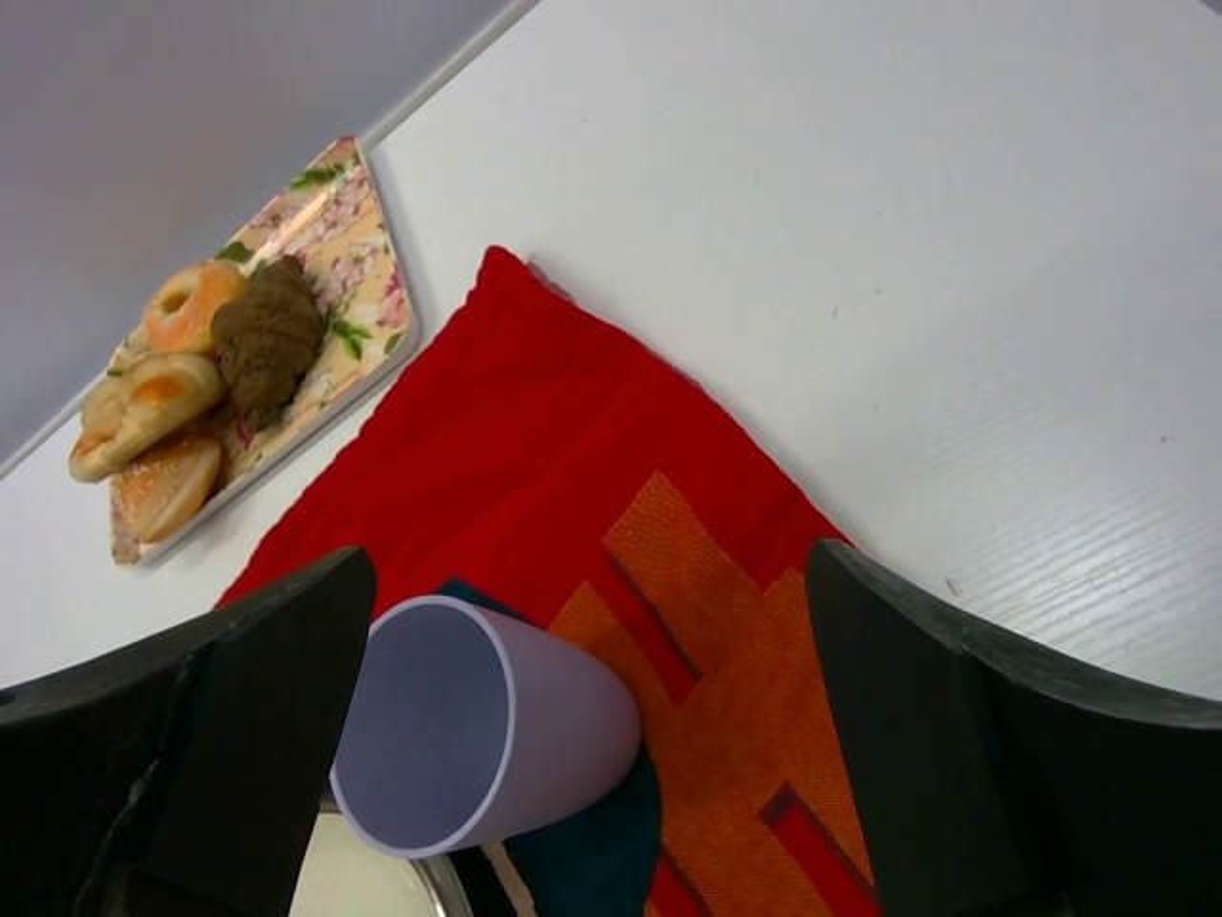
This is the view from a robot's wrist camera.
### Distance of the matte lilac cup from the lens?
0.291 m

### Distance of the bread from the lens?
0.470 m

### To pick up the bread, how wide is it across?
0.050 m

